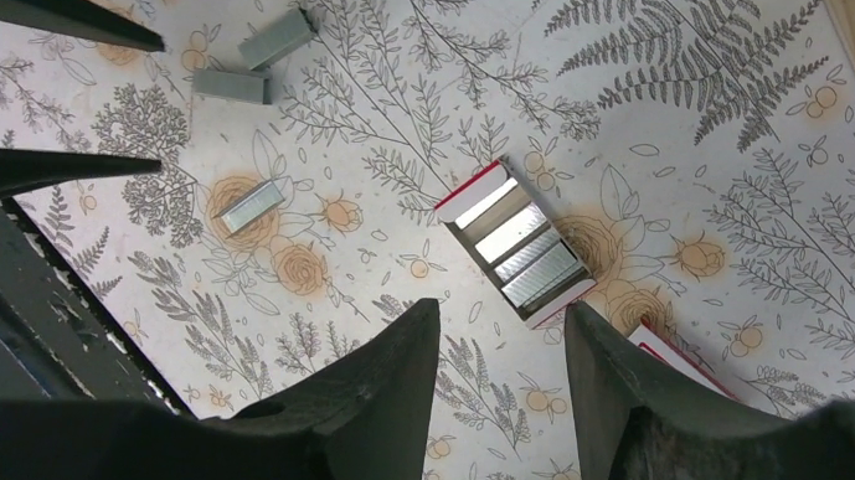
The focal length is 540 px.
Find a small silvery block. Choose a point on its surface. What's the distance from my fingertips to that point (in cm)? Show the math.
Where the fingertips would meet: pixel (500, 311), depth ~ 14.9 cm
Small silvery block: pixel (288, 34), depth ~ 24.3 cm
Ahead = object depth - fingertip depth = 24.3 - 14.9 = 9.4 cm
Right of the fingertips ~ -9.7 cm
Down from the fingertips ~ -11.5 cm
Straight-line distance = sqrt(ahead**2 + right**2 + down**2) = sqrt(9.4**2 + (-9.7)**2 + (-11.5)**2) = 17.7 cm
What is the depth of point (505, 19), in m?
0.235
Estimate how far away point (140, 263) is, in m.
0.292
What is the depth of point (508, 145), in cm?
24.7
